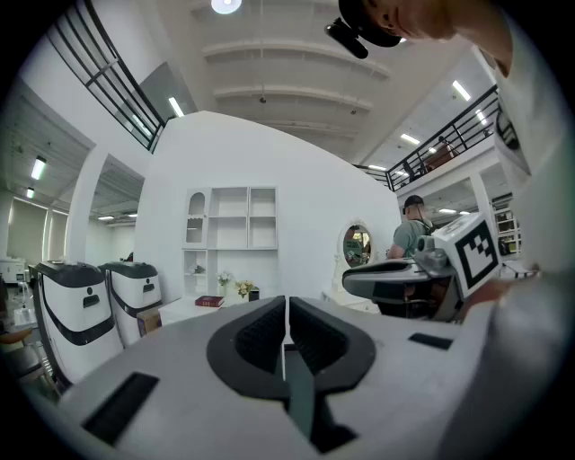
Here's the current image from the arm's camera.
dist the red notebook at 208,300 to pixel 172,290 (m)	0.81
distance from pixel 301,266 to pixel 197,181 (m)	1.72
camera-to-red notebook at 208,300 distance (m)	1.03
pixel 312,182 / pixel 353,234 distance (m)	0.86
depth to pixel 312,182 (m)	1.69
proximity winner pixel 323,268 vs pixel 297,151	pixel 323,268
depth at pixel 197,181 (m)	1.56
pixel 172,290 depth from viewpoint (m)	1.32
